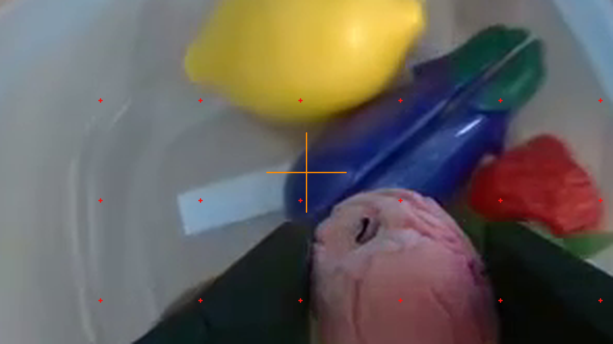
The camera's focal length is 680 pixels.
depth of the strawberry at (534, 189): 14.5 cm
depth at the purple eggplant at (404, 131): 15.2 cm
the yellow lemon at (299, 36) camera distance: 15.6 cm
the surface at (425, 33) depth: 18.9 cm
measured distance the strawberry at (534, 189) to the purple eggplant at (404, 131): 3.1 cm
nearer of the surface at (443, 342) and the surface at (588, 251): The surface at (443, 342)
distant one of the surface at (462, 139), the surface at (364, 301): The surface at (462, 139)
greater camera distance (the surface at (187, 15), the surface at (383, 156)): The surface at (187, 15)
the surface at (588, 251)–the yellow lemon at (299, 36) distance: 8.1 cm
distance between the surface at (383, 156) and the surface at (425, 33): 5.5 cm
